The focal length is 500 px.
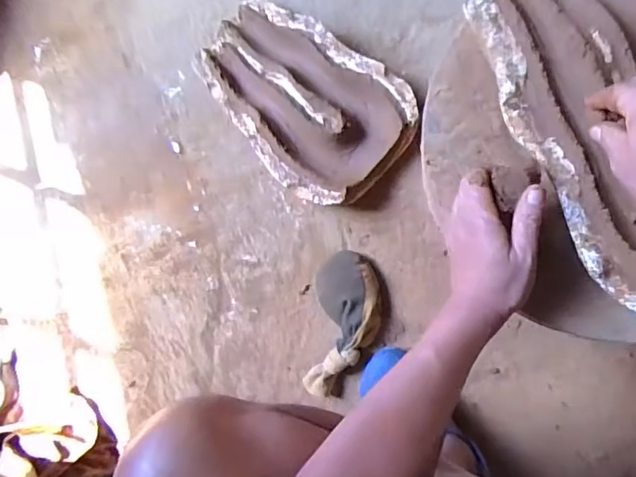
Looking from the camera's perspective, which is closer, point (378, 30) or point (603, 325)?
point (603, 325)

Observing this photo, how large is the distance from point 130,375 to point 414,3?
2.505 feet

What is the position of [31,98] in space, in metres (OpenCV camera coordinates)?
(-0.479, -0.236, 0.947)

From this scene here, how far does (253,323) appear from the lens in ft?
2.674

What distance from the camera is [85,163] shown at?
2.998ft

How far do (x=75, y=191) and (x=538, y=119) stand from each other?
756 millimetres

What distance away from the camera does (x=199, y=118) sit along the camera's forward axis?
2.917 ft

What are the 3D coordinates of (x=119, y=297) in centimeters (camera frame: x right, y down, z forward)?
(-31.4, 9.7, 86.2)

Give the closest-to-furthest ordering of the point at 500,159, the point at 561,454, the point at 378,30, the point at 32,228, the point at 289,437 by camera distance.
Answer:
the point at 289,437 → the point at 500,159 → the point at 561,454 → the point at 378,30 → the point at 32,228

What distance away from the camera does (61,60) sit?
95.3 centimetres

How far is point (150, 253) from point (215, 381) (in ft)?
0.772

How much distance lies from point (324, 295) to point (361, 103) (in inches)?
11.90

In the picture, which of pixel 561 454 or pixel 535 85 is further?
pixel 561 454

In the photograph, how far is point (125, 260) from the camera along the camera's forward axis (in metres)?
0.875

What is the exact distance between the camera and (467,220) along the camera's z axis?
1.398ft

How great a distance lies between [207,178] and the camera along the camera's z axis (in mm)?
867

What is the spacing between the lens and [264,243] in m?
0.836

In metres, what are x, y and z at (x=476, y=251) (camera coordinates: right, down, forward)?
(0.138, 0.011, 0.419)

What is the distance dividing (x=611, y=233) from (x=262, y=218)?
1.806ft

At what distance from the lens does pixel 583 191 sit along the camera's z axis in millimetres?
427

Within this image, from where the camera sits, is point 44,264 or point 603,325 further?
point 44,264

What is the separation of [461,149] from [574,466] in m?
0.528

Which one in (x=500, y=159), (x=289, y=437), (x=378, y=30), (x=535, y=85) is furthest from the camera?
(x=378, y=30)
